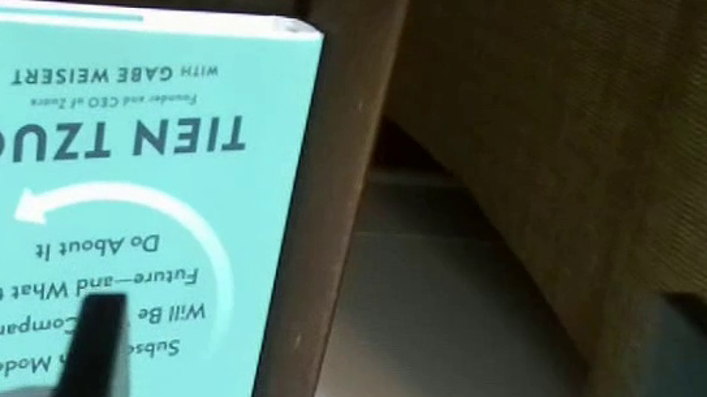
The camera depth at the spot at (568, 149) is 0.707 m.
The camera's distance to the spot at (215, 160) comes out to 0.347 m.
In this image, the depth of the spot at (633, 172) is roughly 0.596 m.
The camera's distance to the spot at (264, 253) comes out to 0.374 m.
The real-world distance between the spot at (633, 172) and the spot at (568, 149) is approximately 0.114 m.
The camera is separated from the spot at (25, 375) by 0.343 m.
